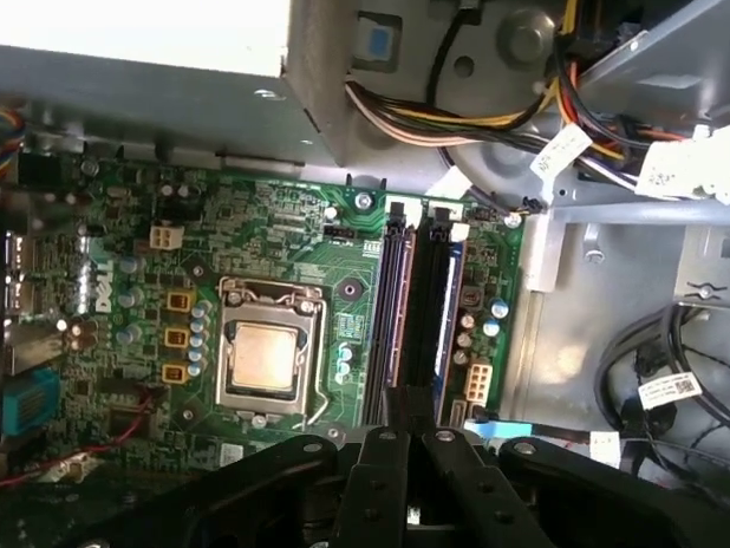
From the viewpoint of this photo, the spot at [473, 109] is 8.9 inches away.
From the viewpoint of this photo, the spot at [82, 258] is 9.1 inches away.
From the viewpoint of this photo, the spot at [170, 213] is 8.9 inches away.
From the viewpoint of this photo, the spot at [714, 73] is 5.9 inches away.
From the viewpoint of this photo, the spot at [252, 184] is 8.8 inches away.
